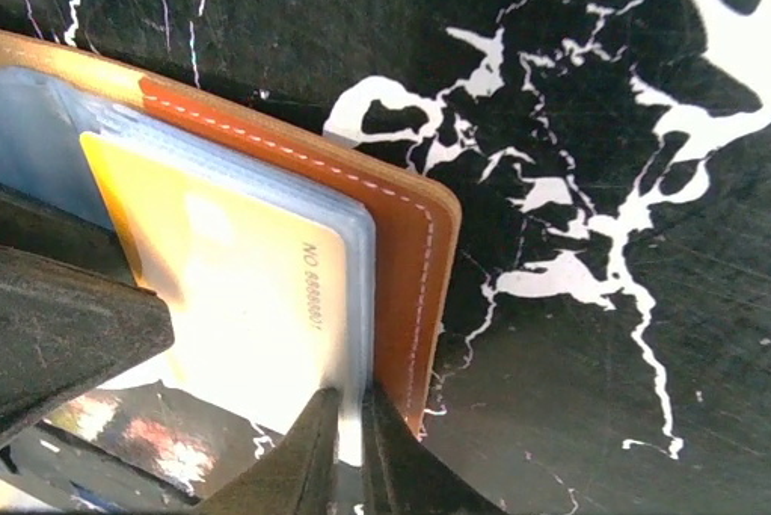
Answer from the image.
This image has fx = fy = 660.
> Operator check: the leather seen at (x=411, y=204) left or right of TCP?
right
